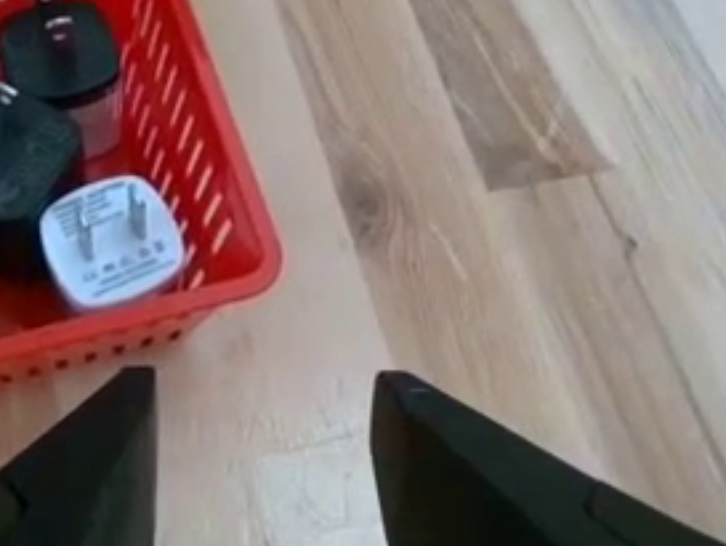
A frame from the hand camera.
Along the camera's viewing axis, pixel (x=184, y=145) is 8in out.
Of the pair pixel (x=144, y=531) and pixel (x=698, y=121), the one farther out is pixel (x=698, y=121).
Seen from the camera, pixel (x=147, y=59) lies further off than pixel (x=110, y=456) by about 6in.
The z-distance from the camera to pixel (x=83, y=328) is 6in.
